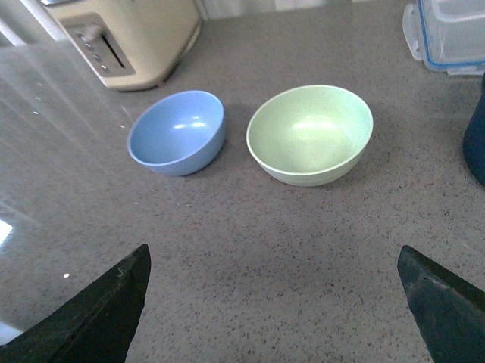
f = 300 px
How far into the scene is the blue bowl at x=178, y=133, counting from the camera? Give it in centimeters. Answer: Roughly 43.6 centimeters.
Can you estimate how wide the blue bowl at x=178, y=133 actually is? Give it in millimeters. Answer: I'd say 129 millimeters.
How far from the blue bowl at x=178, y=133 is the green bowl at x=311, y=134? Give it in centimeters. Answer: Looks like 18.9 centimeters.
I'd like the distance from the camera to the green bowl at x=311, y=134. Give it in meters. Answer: 0.373 meters, roughly.
